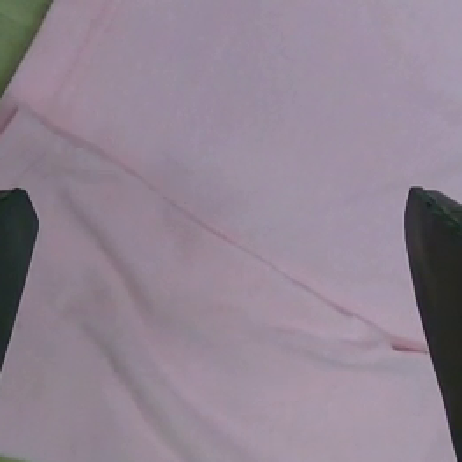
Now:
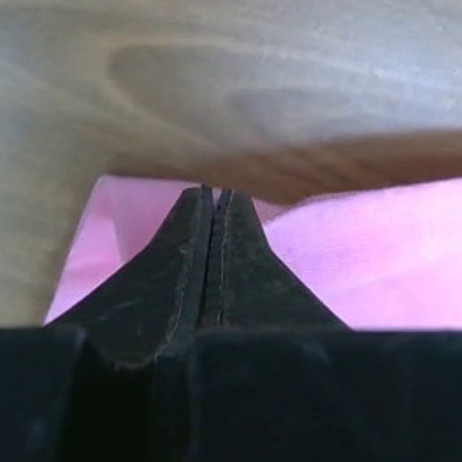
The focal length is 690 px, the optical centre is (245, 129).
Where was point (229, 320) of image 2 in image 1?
on the gripper
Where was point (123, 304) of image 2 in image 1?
on the gripper
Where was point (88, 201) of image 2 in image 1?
out of view
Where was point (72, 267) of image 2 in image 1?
out of view
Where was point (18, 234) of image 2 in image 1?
out of view
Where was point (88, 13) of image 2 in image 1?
out of view
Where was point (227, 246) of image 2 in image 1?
on the gripper
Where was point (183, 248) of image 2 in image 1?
on the gripper
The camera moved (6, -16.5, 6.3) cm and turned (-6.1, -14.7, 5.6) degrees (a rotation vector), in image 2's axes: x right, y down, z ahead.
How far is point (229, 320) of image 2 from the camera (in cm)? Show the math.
Match in image 1: it moves with the camera, so can't triangulate
Depth ≈ 8.0 cm
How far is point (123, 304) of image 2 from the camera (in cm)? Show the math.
Match in image 1: it moves with the camera, so can't triangulate
Depth ≈ 8.5 cm
